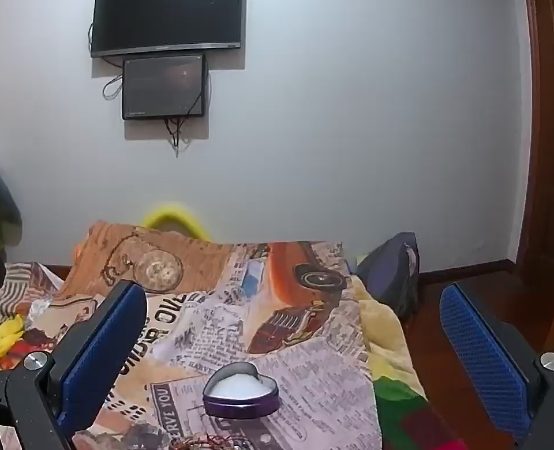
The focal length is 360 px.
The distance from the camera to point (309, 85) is 1.58 m.
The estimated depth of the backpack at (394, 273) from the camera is 1.59 m.
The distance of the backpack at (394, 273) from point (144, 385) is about 1.34 m.
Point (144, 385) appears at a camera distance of 0.47 m.
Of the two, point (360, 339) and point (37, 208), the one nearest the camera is point (360, 339).
